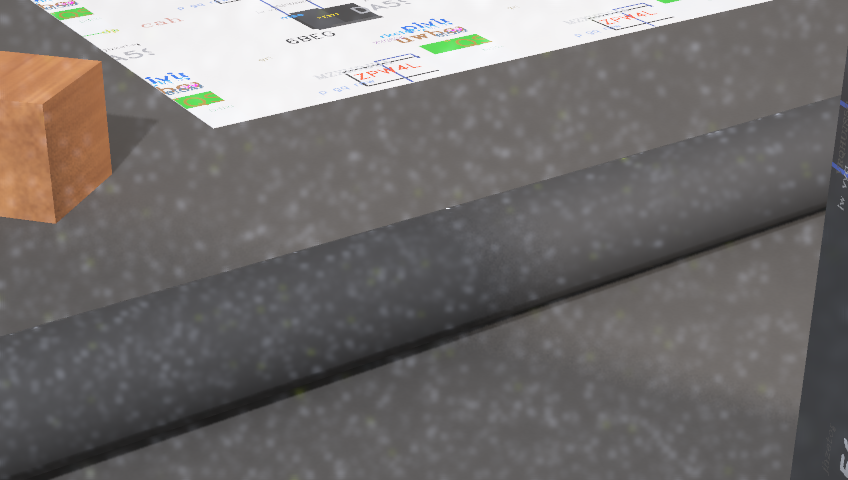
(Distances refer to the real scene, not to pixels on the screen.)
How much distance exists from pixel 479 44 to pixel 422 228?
0.608ft

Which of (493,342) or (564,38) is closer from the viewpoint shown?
(493,342)

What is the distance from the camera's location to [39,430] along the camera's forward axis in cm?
25.5

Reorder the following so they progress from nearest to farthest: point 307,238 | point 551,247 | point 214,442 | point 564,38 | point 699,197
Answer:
1. point 214,442
2. point 551,247
3. point 699,197
4. point 307,238
5. point 564,38

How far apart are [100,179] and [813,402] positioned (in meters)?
0.218

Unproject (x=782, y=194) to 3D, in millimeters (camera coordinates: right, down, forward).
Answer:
(80, -10, 343)

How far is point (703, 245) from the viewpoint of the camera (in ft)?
1.110

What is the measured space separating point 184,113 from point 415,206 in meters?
0.088

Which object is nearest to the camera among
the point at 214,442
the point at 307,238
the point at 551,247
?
the point at 214,442

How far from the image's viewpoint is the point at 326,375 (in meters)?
0.291

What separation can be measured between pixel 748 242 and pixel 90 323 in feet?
0.522

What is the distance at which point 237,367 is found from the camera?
10.77 inches

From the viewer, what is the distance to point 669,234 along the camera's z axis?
0.326 meters

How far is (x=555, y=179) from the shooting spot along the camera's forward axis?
12.67 inches

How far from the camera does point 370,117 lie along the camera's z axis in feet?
1.382

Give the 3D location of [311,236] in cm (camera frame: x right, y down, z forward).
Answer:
(-2.6, -0.1, 35.5)

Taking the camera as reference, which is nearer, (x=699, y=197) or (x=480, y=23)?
(x=699, y=197)

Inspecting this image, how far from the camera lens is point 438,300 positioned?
0.296m

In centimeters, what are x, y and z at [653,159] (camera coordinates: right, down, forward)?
(5.0, -1.7, 33.2)

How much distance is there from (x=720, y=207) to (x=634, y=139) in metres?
0.078

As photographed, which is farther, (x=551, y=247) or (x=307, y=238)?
(x=307, y=238)

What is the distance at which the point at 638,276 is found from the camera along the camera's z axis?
0.337 metres

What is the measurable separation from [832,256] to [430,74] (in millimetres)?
259
